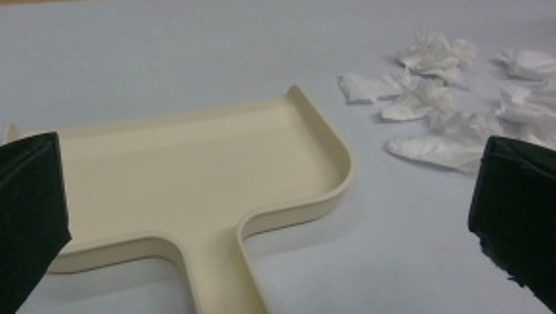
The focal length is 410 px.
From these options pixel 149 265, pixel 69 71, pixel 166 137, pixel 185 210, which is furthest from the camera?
pixel 69 71

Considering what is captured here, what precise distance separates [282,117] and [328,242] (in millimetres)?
95

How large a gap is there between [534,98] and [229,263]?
0.815 ft

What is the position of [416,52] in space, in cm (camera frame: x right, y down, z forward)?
(11.1, -8.5, 34.5)

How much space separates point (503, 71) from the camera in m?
0.35

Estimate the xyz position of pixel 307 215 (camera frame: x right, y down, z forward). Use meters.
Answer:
(0.014, 0.028, 0.206)

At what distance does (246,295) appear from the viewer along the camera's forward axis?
176 millimetres

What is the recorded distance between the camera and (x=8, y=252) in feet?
0.21

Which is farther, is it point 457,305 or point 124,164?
point 124,164

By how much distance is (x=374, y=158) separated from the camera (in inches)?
9.91

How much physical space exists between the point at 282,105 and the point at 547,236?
206 mm

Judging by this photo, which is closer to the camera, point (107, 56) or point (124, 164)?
point (124, 164)

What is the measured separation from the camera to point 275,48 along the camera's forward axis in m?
0.34

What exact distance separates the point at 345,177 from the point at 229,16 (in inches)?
8.94

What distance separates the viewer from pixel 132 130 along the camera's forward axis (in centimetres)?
24.2

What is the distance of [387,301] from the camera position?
0.18 metres

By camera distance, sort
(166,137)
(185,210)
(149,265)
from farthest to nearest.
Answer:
(166,137)
(185,210)
(149,265)

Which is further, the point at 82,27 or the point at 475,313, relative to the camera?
the point at 82,27

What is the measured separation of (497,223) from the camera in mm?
86

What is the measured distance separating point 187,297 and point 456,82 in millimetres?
261

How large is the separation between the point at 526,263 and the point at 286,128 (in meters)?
0.19

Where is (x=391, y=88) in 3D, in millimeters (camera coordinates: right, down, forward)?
(82, -50, 311)

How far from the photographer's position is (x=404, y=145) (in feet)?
0.86
